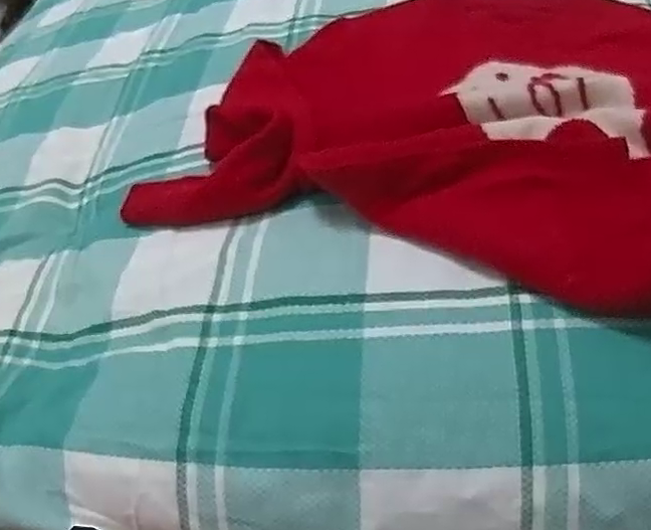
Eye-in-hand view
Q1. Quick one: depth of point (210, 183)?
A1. Maybe 43.2 centimeters.

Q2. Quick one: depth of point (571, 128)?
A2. Maybe 38.1 centimeters.

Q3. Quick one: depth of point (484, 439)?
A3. Maybe 29.0 centimeters.

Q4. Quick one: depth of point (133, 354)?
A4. Maybe 37.7 centimeters.

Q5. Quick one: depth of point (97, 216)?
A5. Maybe 49.6 centimeters.

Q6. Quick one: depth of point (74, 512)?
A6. Maybe 32.7 centimeters.

